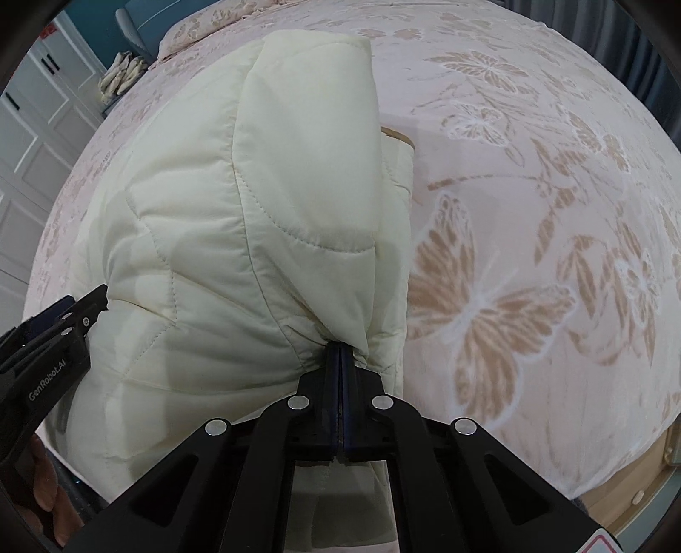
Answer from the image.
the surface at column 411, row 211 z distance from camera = 15.1 cm.
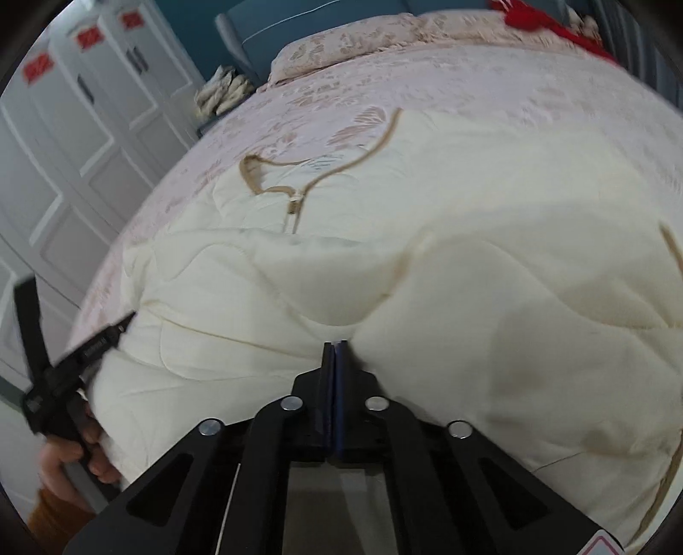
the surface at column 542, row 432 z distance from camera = 6.4 cm.
